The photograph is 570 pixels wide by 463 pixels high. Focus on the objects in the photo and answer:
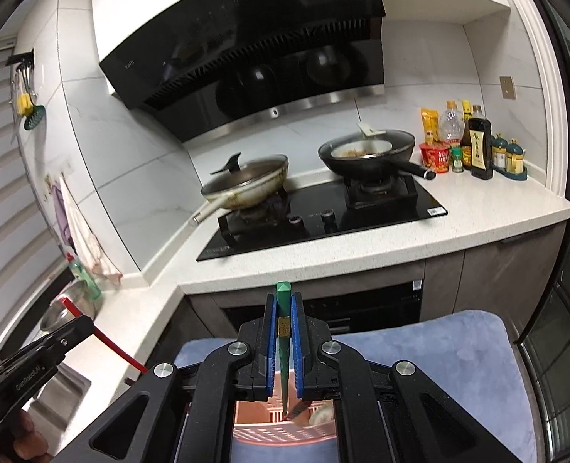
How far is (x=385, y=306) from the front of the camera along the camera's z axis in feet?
1.97

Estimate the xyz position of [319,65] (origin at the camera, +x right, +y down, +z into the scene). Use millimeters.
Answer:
(121, -585, 685)

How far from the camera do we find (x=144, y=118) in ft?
2.49

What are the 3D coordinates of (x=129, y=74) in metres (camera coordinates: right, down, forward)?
(-0.518, -0.534, 0.542)

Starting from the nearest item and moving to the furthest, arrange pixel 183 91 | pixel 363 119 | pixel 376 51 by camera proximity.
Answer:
pixel 376 51 < pixel 183 91 < pixel 363 119

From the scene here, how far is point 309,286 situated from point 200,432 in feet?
1.86

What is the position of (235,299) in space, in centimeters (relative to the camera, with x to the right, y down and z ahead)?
(-14.1, 19.4, 65.4)

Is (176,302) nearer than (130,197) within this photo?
Yes

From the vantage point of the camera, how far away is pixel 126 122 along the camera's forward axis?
66.7cm

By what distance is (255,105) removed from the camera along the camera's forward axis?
83.4 cm

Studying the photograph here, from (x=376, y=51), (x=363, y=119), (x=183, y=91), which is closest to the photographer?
(x=376, y=51)

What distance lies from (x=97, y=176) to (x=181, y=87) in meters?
0.43

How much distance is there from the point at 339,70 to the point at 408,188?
0.48m

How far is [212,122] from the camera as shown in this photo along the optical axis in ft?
2.90

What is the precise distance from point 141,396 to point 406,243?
55.8 centimetres

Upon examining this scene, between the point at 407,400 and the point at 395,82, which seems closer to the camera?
the point at 407,400

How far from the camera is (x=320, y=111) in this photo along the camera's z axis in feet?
2.94

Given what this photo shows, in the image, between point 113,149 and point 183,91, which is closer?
point 113,149

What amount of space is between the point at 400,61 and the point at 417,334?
1.00 metres

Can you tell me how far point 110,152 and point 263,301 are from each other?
69.0cm

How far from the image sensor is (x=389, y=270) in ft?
1.76

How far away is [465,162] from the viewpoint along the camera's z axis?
2.319ft

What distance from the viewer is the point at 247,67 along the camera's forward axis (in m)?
0.68
